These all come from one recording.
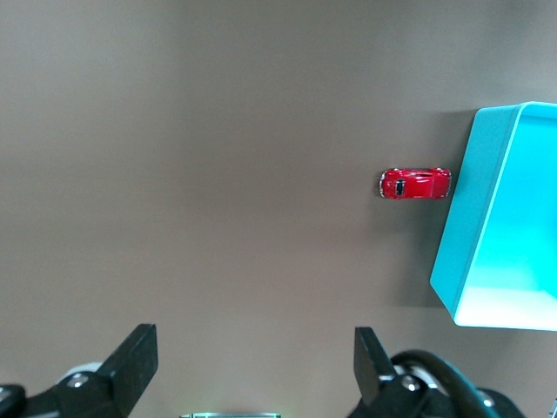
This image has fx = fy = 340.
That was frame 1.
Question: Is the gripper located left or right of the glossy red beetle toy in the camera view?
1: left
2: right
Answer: 1

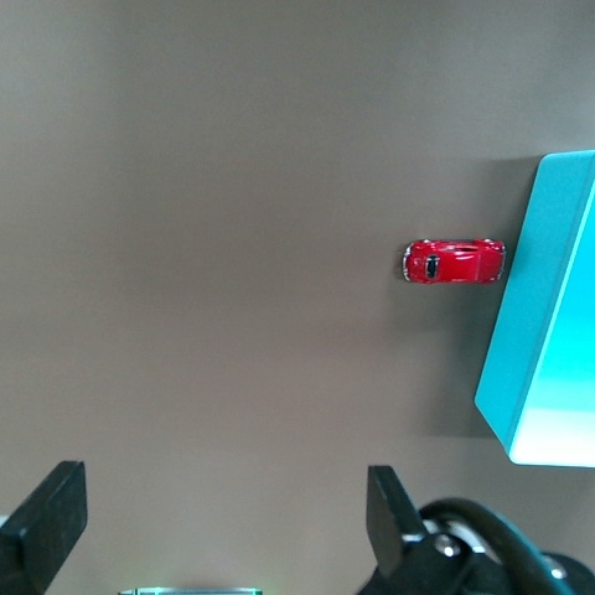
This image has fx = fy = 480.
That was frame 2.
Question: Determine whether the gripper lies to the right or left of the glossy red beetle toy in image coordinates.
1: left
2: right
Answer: 1

